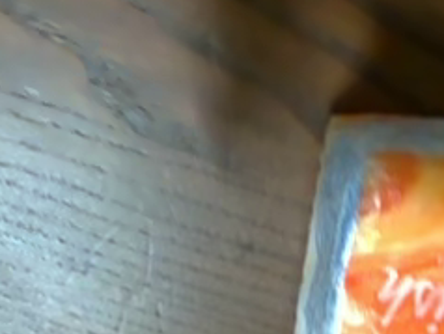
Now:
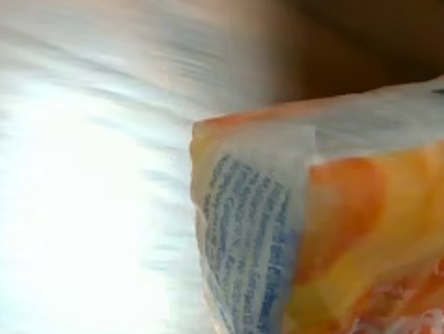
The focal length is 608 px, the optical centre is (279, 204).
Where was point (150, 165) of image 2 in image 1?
[79, 181]
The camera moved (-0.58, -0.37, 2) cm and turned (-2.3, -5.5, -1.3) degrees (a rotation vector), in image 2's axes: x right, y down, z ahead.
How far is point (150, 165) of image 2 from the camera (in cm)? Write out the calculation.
Match in image 1: (79, 181)
Lens distortion: small
With the camera's turn undone = (79, 181) rotated by (2.3, 5.5, 1.3) degrees = (142, 154)
Parallax in y = 154 - 165 = -11 px
Pixels from centre = 154 - 204 = -50 px
Depth = (focal length × move down - pixels from centre × move ahead) / parallax = (608 × (-0.37) - (-50) × 2) / (-11) = (-224.96 - (-100)) / (-11) = -124.96 / (-11) = 11.4 cm
